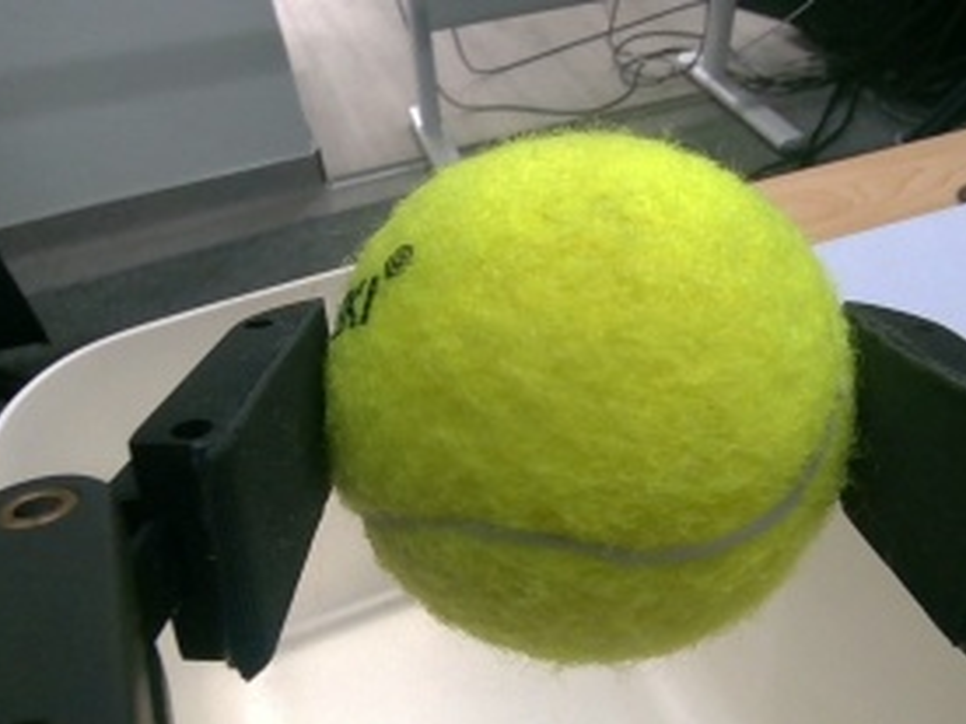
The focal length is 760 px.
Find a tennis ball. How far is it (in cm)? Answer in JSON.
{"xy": [589, 358], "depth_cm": 8.3}
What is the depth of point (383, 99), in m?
2.05
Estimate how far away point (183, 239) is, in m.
1.64
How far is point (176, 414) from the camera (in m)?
0.08
